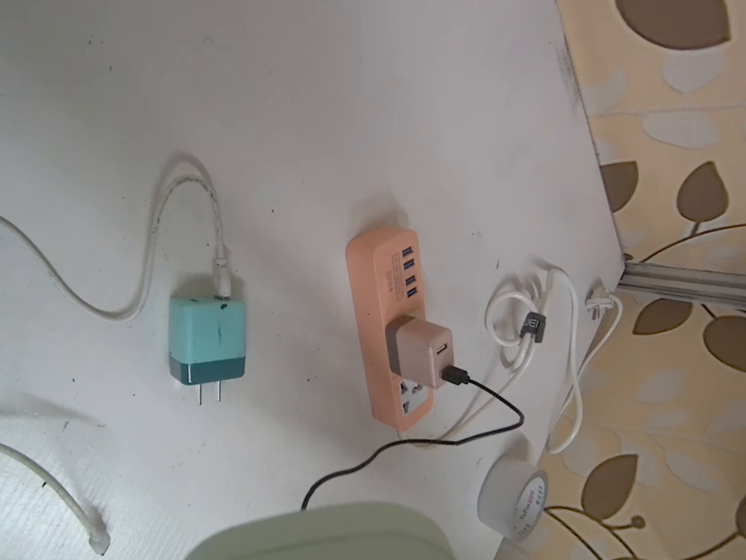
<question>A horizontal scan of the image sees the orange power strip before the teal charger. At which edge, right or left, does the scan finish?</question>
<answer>left</answer>
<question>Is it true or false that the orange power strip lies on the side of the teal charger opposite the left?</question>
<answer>true</answer>
